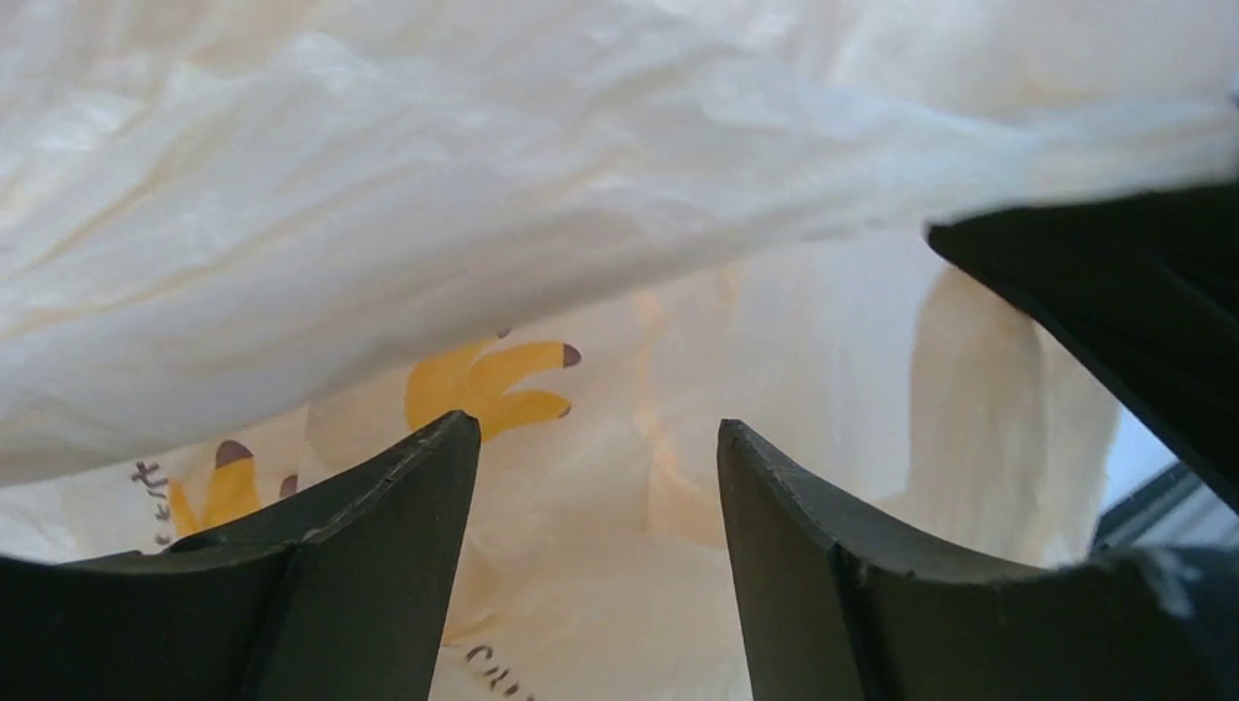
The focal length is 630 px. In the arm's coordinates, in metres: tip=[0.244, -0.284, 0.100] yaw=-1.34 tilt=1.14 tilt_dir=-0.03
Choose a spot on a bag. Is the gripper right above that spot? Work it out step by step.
Bag: at (585, 175)
Going straight down, the gripper lands at: (476, 446)
Error right in the picture ≈ 0.036 m
Error up in the picture ≈ 0.111 m
Picture right, in the arm's axes = (cos(yaw), sin(yaw)) = (cos(-1.34), sin(-1.34)) = (0.229, -0.973)
Picture up, in the arm's axes = (-sin(yaw), cos(yaw)) = (0.973, 0.229)
Move = error right × picture right + error up × picture up = 0.036 × (0.229, -0.973) + 0.111 × (0.973, 0.229) = (0.116, -0.010) m
Target = tip + move = (0.244, -0.284) + (0.116, -0.010) = (0.360, -0.294) m
Distance to move = √(0.116² + (-0.010)²) = 0.116 m
Lined up (within 0.02 m)? 0.116 ≥ 0.02, so no
